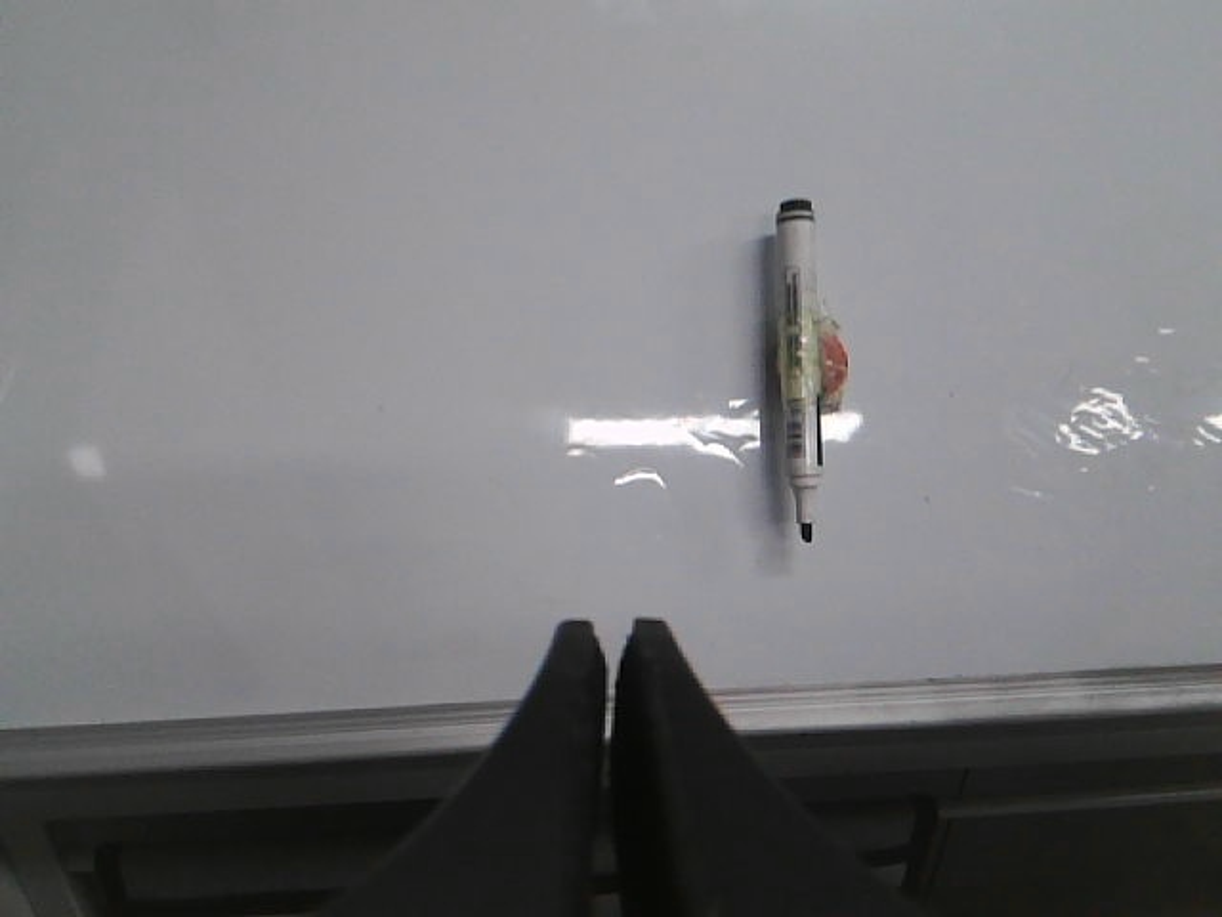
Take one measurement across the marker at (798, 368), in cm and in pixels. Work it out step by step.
Physical size ≈ 13.4 cm
Endpoints: (791, 199), (807, 541)
Size in pixels = √((807 − 791)² + (541 − 199)²) = 342 px
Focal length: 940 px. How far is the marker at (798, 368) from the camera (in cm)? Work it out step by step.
Depth = focal length × physical size ÷ size in pixels = 940 × 13.4 ÷ 342 = 36.8 cm
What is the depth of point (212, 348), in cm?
36.7
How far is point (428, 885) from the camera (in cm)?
6.3
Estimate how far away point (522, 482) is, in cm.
37.7
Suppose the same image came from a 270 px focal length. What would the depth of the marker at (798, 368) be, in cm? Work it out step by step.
Depth = focal length × physical size ÷ size in pixels = 270 × 13.4 ÷ 342 = 10.6 cm
